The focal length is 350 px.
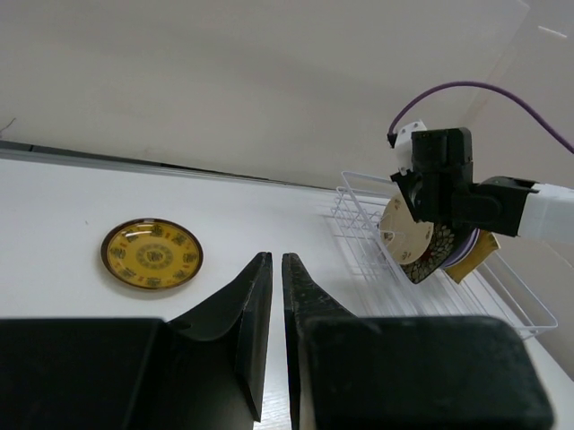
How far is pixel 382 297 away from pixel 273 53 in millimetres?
512

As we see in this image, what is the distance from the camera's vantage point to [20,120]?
23.76 inches

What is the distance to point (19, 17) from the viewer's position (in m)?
0.515

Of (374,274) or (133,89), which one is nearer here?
(133,89)

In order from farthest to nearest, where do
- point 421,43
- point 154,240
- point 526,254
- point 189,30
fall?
point 526,254 → point 421,43 → point 189,30 → point 154,240

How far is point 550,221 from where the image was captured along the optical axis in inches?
14.55

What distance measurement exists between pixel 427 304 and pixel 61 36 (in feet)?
2.618

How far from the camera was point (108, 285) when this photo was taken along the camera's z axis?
0.476 metres

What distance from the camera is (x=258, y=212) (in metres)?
0.728

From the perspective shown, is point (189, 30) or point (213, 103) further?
point (213, 103)

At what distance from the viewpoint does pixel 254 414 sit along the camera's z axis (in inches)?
3.89

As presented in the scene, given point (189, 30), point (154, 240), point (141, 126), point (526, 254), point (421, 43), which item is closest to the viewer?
point (154, 240)

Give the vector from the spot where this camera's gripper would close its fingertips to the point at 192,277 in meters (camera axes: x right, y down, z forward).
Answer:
(-0.139, 0.068, 0.371)

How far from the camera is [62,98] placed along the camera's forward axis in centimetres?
60.3

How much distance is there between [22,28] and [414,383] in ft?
2.334

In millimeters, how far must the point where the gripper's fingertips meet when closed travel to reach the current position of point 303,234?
579

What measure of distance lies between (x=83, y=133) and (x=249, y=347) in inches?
27.81

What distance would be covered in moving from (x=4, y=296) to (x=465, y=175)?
22.65 inches

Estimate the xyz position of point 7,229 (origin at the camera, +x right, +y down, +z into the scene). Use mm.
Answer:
(-394, 13, 484)

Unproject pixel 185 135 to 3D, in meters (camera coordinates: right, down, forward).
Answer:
(-0.216, -0.175, 0.722)

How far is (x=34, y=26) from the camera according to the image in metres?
0.526

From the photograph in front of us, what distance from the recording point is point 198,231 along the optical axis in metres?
0.620

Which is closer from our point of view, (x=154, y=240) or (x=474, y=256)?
(x=154, y=240)

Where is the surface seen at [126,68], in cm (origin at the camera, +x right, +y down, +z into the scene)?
(-28.5, -26.4, 60.4)

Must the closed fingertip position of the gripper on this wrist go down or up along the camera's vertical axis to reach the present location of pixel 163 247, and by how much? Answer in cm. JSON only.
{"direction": "down", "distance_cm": 2.7}

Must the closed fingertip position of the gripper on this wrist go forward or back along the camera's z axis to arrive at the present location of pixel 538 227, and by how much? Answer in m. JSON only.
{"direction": "forward", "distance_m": 0.226}

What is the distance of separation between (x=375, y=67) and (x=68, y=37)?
578 millimetres
